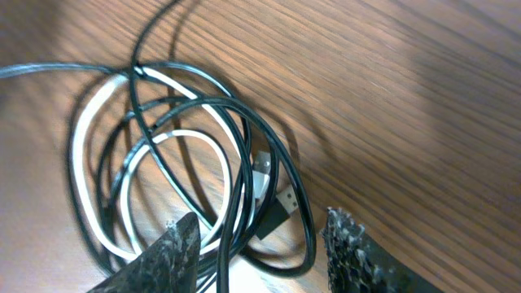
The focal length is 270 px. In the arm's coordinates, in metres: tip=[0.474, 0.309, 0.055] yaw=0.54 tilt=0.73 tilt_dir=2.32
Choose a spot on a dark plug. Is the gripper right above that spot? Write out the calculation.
Dark plug: at (281, 207)
Spot straight below the gripper: (276, 234)
Gap right in the image ≈ 0.003 m
Gap up in the image ≈ 0.015 m
Image right, in the arm's axes = (cos(yaw), sin(yaw)) = (cos(0.54), sin(0.54)) = (0.858, 0.514)
Image up, in the arm's axes = (-sin(yaw), cos(yaw)) = (-0.514, 0.858)
Move = gap right · image right + gap up · image up = 0.003 · (0.858, 0.514) + 0.015 · (-0.514, 0.858) = (-0.005, 0.014) m
Goal = tip + move = (0.474, 0.309) + (-0.005, 0.014) = (0.469, 0.323) m
Distance to move = √((-0.005)² + 0.014²) = 0.015 m
Lined up (within 0.02 m)? 0.015 < 0.02, so yes
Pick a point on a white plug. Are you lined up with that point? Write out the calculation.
White plug: at (260, 174)
Spot straight below the gripper: (276, 234)
Gap right in the image ≈ -0.009 m
Gap up in the image ≈ 0.034 m
Image right, in the arm's axes = (cos(yaw), sin(yaw)) = (cos(0.54), sin(0.54)) = (0.858, 0.514)
Image up, in the arm's axes = (-sin(yaw), cos(yaw)) = (-0.514, 0.858)
Move = gap right · image right + gap up · image up = -0.009 · (0.858, 0.514) + 0.034 · (-0.514, 0.858) = (-0.025, 0.025) m
Goal = tip + move = (0.474, 0.309) + (-0.025, 0.025) = (0.449, 0.334) m
Distance to move = √((-0.025)² + 0.025²) = 0.035 m
Lined up (within 0.02 m)? 0.035 ≥ 0.02, so no
